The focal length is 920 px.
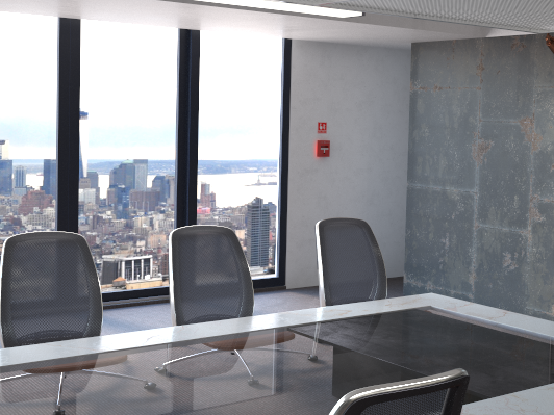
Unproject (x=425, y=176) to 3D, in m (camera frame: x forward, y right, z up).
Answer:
(8.96, 1.45, 0.31)

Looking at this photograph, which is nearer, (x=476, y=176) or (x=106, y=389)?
(x=106, y=389)

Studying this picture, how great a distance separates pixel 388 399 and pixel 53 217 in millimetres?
6491

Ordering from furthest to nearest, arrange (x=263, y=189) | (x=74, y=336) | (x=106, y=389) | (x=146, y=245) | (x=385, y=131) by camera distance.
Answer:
(x=385, y=131)
(x=263, y=189)
(x=146, y=245)
(x=74, y=336)
(x=106, y=389)

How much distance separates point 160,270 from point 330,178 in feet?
6.86

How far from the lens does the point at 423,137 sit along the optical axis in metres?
8.96

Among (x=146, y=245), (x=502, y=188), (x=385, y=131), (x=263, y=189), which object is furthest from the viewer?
(x=385, y=131)

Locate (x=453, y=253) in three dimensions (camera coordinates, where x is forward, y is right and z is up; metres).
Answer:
(8.68, 1.67, -0.44)

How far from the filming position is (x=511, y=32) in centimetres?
797

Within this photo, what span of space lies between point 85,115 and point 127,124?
0.40 meters

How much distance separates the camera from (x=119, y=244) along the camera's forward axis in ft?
28.1

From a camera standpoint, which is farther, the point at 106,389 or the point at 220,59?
the point at 220,59

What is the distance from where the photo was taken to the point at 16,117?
7.92m

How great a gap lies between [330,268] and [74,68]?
3.82m

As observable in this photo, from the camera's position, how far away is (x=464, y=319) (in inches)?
185

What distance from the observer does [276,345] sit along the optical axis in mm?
4123

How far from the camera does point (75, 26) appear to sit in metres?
8.11

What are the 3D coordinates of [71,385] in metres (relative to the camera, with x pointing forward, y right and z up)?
(3.50, -0.75, -0.65)

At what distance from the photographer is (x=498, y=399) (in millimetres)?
3343

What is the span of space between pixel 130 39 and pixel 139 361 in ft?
16.8

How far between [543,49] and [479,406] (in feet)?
16.8

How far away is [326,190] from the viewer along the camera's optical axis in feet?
31.9
